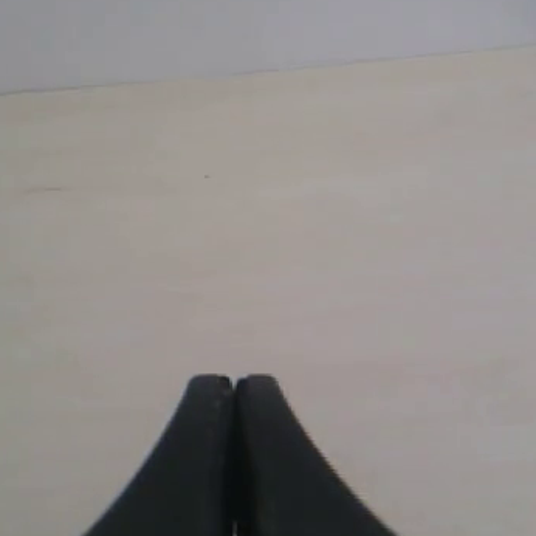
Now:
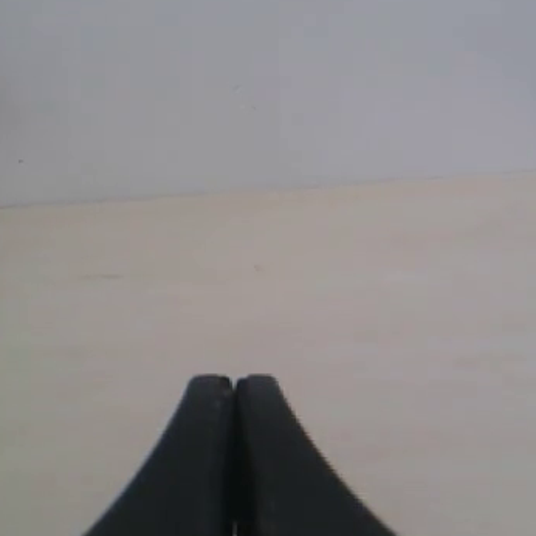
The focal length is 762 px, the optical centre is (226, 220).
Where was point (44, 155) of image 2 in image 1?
out of view
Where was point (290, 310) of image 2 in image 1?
[240, 228]
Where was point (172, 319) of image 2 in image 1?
[120, 240]
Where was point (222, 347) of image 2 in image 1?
[171, 273]
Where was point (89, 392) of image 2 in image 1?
[38, 328]
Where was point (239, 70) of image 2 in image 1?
out of view
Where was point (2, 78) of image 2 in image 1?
out of view
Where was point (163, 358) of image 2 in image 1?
[112, 287]
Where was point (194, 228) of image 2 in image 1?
[140, 126]
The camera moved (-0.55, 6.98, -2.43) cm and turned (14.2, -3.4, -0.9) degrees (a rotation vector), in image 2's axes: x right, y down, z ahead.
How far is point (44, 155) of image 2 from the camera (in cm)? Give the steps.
Same point in image 1: out of view, so can't triangulate
Depth by eye ≈ 66.7 cm
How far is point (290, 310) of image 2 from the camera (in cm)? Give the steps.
Same point in image 1: (240, 228)
Lens distortion: small
Corrected for the turn = (240, 228) rotated by (-14.2, 3.4, 0.9) degrees = (285, 422)
Parallax in y = 422 - 310 = 112 px
Pixels from centre = 422 - 220 = 202 px
Depth = (focal length * move down - pixels from centre * move ahead) / parallax = (762 * 6.98 - 202 * (-2.43)) / 112 = (5318.76 - (-490.86)) / 112 = 5809.62 / 112 = 51.9 cm
